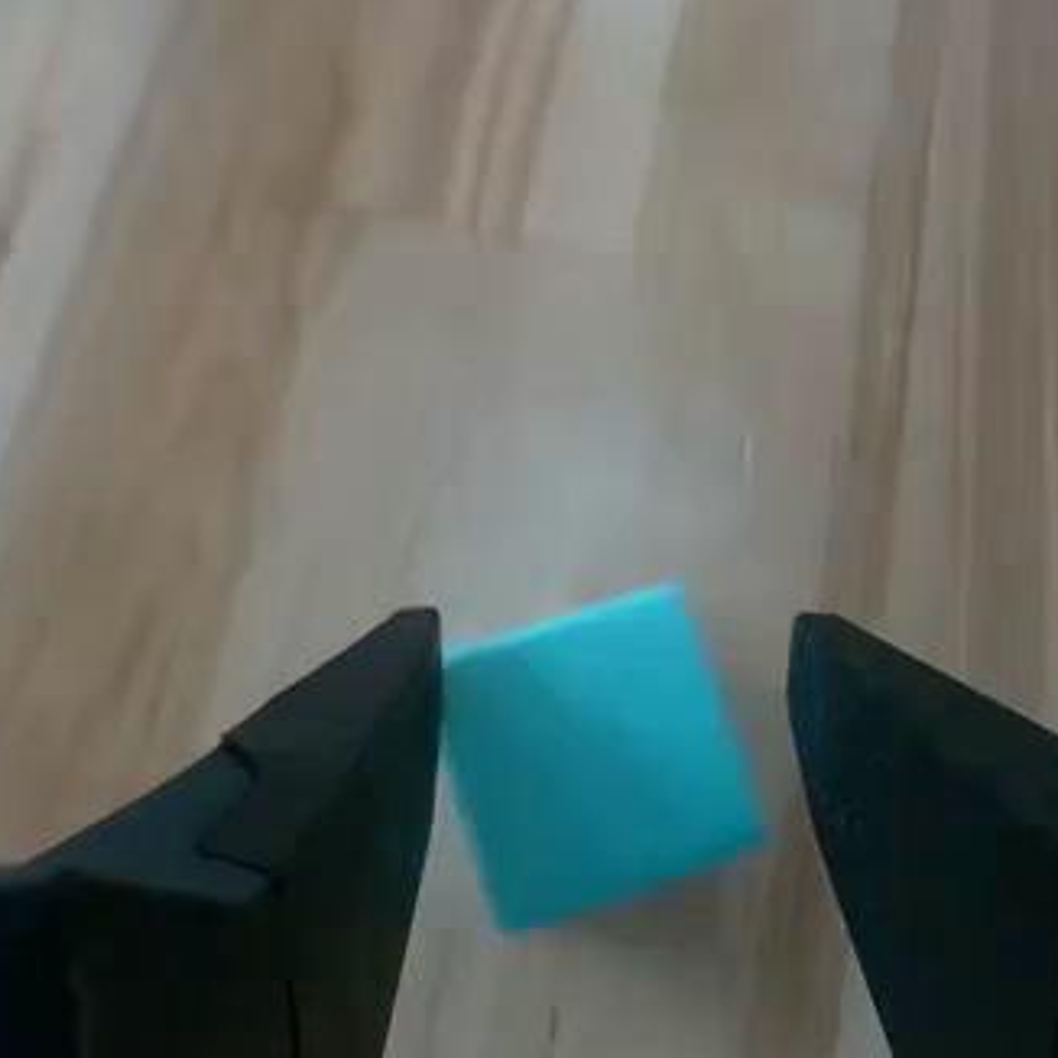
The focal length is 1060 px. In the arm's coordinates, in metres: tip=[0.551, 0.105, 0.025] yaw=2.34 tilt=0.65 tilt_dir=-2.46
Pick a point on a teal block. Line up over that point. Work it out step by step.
Teal block: pixel (602, 761)
Spot straight below the gripper: (627, 671)
Error right in the image ≈ -0.003 m
Error up in the image ≈ -0.009 m
Image right, in the arm's axes = (cos(yaw), sin(yaw)) = (cos(2.34), sin(2.34)) = (-0.696, 0.718)
Image up, in the arm's axes = (-sin(yaw), cos(yaw)) = (-0.718, -0.696)
Move = error right × image right + error up × image up = -0.003 × (-0.696, 0.718) + (-0.009) × (-0.718, -0.696) = (0.009, 0.004) m
New position = tip + move = (0.551, 0.105) + (0.009, 0.004) = (0.560, 0.109) m
Distance to move = √(0.009² + 0.004²) = 0.010 m
Lined up to begin with (within 0.02 m)? 0.010 < 0.02, so yes
